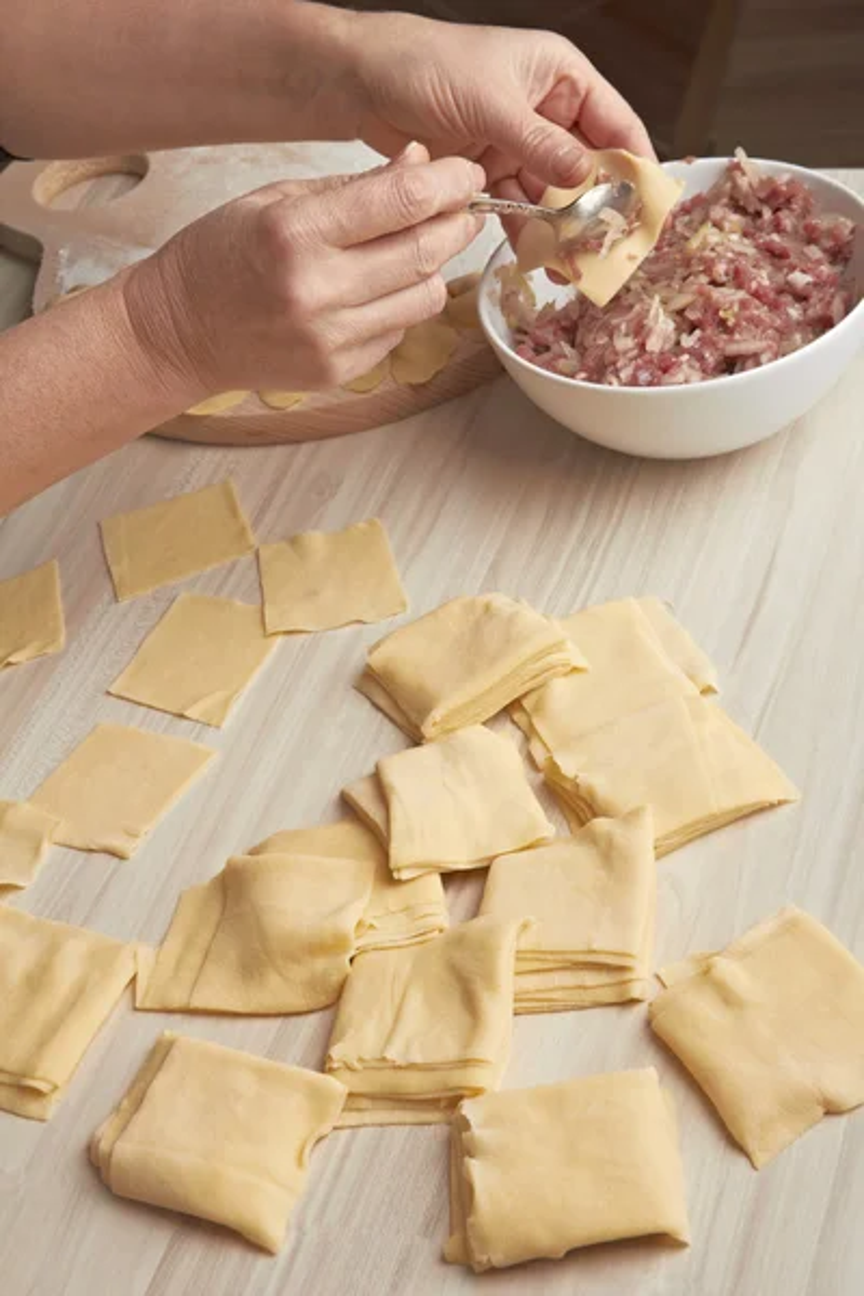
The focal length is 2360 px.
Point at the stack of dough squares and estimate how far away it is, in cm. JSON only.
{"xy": [426, 1024], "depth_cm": 74.8}
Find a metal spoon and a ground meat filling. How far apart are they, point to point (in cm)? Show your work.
Metal spoon: at (573, 212), depth ≈ 86.6 cm
Ground meat filling: at (705, 292), depth ≈ 86.3 cm
Difference across the image ≈ 5.6 cm
Depth difference = 86.6 - 86.3 = 0.3 cm
Distance = √(difference across the image² + depth difference²) = √(5.6² + 0.3²) = 5.6 cm
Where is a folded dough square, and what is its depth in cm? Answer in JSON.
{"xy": [217, 1137], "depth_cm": 73.3}
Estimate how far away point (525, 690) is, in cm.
83.2
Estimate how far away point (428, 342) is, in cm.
94.4
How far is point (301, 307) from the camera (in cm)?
80.0
